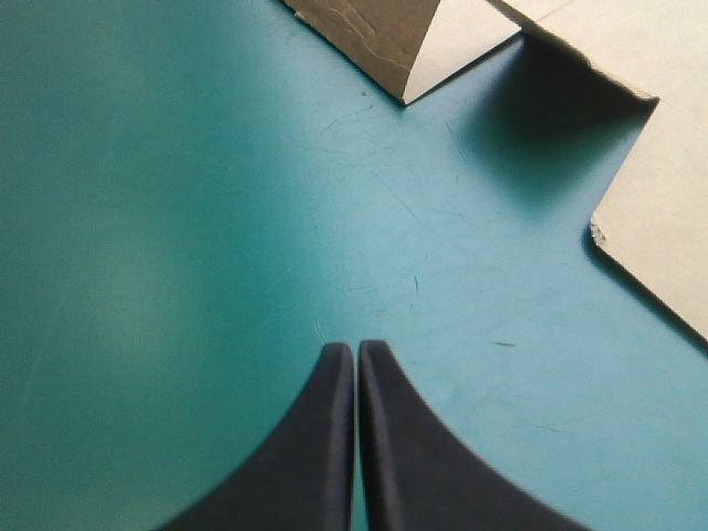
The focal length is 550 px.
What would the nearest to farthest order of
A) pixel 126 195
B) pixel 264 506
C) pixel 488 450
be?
pixel 264 506, pixel 488 450, pixel 126 195

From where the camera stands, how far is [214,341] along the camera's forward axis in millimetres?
274

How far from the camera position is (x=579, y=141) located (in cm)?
31.9

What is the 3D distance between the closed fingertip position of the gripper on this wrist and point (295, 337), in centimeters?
15.5

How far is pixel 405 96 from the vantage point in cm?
34.6

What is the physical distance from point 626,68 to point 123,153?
12.40 inches

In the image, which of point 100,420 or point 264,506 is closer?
point 264,506

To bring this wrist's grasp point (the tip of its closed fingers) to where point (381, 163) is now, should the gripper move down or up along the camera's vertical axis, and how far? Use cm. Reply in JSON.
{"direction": "up", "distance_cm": 7.6}

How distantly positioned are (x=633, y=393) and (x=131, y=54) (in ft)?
1.23

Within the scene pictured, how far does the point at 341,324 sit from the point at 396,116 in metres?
0.14

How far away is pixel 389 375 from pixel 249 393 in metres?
0.18

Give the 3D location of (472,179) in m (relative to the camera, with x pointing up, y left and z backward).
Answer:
(0.033, -0.070, -0.312)

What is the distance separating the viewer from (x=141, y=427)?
0.26m

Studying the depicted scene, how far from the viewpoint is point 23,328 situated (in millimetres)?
286

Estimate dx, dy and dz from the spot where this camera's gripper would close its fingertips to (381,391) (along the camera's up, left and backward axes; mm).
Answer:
(6, -4, 27)

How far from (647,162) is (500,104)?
0.292 feet

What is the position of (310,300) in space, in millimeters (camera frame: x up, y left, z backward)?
(-32, 21, -281)

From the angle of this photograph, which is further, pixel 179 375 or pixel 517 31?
pixel 517 31

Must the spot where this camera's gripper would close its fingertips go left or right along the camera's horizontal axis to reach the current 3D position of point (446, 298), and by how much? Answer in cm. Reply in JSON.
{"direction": "right", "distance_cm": 4.7}

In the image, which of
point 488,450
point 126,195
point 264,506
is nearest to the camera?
point 264,506

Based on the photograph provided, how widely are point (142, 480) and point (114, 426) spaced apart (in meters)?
0.03

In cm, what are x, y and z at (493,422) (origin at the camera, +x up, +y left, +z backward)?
(-8.2, -6.4, -24.4)

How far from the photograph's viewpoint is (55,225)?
31.8 cm

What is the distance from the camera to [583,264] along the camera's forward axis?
27.9 cm

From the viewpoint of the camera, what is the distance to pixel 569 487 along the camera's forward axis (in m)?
0.23

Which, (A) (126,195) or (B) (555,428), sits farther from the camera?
(A) (126,195)

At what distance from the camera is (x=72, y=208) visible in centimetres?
32.4
